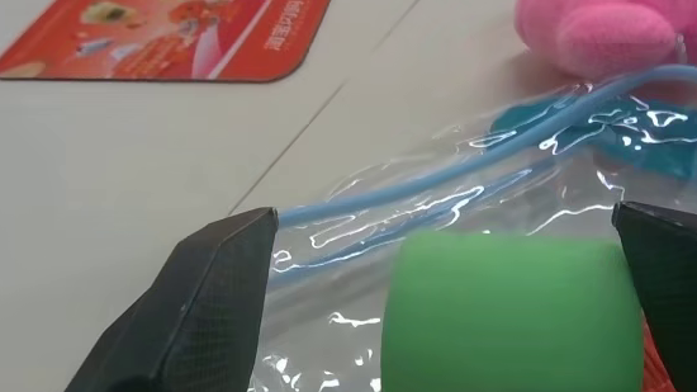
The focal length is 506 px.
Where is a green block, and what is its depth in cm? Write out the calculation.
Location: (511, 344)
Endpoints: (382, 334), (641, 348)
Apparent span = √((641 - 382)² + (348 - 334)²) = 259 px
Physical span ≈ 4.6 cm
Depth = focal length · physical span / apparent span = 506 · 4.6 / 259 = 9.0 cm
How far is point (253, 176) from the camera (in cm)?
23.1
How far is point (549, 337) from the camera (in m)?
0.09
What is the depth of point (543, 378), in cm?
8.6
